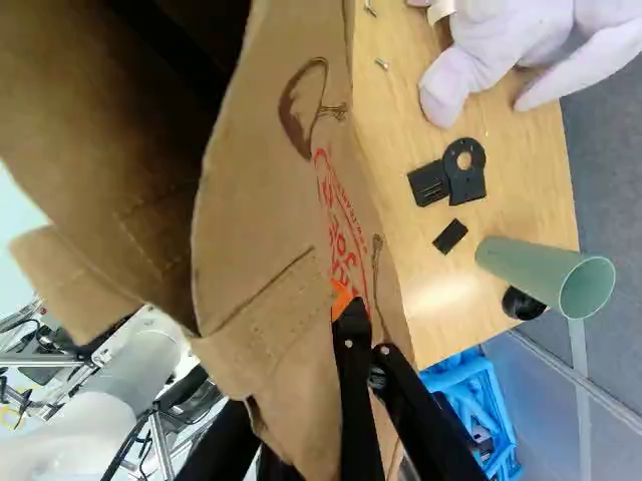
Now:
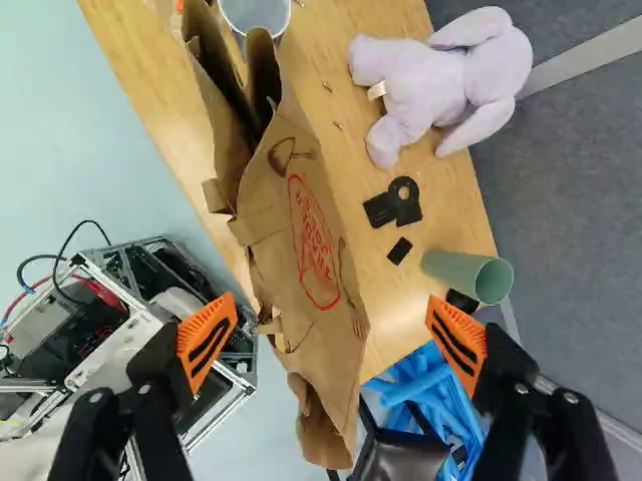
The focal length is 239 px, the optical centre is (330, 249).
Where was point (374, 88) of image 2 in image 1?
[437, 6]
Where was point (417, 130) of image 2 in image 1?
[497, 68]
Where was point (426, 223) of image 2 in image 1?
[490, 203]
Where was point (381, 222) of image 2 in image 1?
[429, 200]
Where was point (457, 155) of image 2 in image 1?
[545, 111]
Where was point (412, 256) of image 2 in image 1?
[466, 243]
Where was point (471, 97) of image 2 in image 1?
[584, 18]
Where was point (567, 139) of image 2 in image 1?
out of view
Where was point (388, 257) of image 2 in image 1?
[434, 243]
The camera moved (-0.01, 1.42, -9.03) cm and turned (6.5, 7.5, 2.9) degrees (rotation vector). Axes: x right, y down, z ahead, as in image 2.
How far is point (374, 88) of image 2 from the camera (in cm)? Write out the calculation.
In image 1: (437, 6)
Lens distortion: too large to triangulate
Depth ≈ 42.6 cm
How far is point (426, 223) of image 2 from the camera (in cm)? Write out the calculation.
In image 1: (490, 203)
Lens distortion: small
With the camera's turn undone = (490, 203) rotated by (-6.5, -7.5, -2.9) degrees = (444, 226)
Disparity in x = 444 - 426 = 18 px
Pixels from centre = 444 - 330 = 114 px
Depth = (focal length × move right - pixels from centre × move ahead) / disparity = (239 × (-0.01) - 114 × (-9.03)) / 18 = (-2.39 - (-1029.42)) / 18 = 1027.03 / 18 = 57.1 cm
